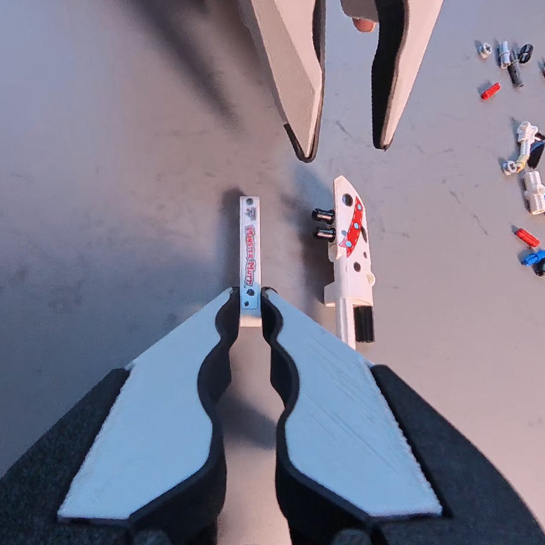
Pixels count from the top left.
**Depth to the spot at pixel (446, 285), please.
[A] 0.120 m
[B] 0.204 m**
B

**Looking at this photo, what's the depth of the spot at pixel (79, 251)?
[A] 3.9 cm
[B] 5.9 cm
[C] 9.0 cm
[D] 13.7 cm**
D

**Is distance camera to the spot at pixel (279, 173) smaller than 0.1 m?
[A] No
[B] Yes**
A

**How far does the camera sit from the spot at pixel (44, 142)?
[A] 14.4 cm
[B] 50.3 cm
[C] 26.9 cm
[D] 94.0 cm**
A

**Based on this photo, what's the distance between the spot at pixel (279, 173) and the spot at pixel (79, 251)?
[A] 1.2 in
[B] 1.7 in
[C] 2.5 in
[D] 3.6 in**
D

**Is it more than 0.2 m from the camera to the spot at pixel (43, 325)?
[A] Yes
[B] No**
B

